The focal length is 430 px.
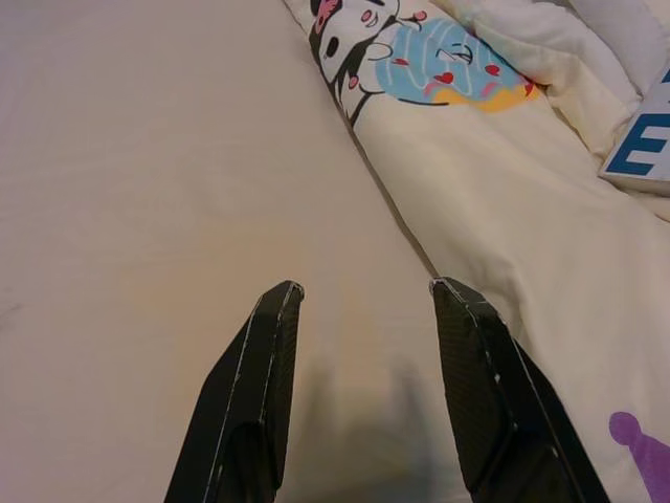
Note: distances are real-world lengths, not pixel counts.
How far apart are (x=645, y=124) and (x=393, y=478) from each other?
24.5 centimetres

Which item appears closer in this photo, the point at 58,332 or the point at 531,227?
the point at 531,227

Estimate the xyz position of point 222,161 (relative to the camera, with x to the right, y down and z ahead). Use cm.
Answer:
(-9.0, -7.0, 33.2)

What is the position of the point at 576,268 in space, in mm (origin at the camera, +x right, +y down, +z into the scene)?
(112, 8, 203)

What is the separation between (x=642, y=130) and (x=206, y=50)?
397 millimetres

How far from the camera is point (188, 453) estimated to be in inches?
2.46

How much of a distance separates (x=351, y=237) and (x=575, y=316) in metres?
0.135

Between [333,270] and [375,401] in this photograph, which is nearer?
[375,401]

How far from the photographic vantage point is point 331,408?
0.215 m

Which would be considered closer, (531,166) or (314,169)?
(531,166)

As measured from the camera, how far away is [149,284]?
0.876ft

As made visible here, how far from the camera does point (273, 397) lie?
7.4cm

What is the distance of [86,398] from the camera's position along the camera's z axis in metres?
0.226

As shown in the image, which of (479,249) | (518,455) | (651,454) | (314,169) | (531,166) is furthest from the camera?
(314,169)

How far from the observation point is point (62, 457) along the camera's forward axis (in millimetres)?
210

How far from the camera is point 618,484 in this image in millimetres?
164

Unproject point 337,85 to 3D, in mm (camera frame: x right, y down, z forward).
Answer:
(-1, -133, 343)

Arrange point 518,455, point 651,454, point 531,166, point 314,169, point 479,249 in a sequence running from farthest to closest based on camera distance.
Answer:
point 314,169, point 531,166, point 479,249, point 651,454, point 518,455

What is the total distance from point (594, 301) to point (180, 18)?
533mm

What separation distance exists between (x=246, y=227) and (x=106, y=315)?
9.9 cm

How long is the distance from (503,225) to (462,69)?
14.8cm

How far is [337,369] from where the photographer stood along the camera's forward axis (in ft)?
0.739

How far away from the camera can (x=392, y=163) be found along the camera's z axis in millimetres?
275
